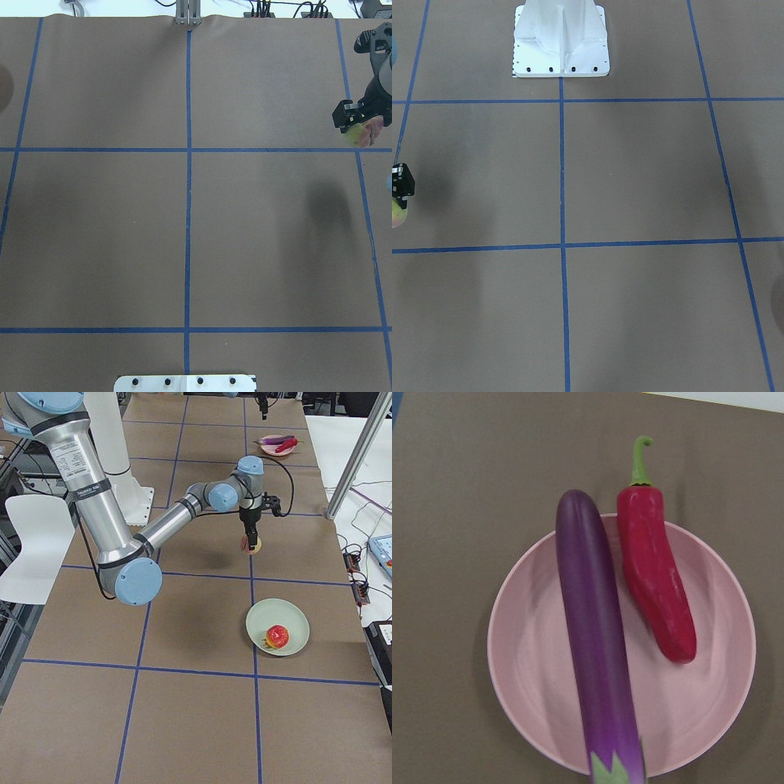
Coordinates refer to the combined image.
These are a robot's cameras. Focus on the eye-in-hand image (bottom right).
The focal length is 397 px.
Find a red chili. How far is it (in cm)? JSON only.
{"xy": [656, 589], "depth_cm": 29.7}
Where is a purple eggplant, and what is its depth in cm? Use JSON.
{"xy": [597, 649], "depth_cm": 27.5}
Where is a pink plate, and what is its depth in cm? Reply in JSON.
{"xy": [696, 717], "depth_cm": 31.2}
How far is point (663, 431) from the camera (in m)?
0.37
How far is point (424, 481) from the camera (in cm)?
36.7
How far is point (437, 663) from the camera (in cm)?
33.6
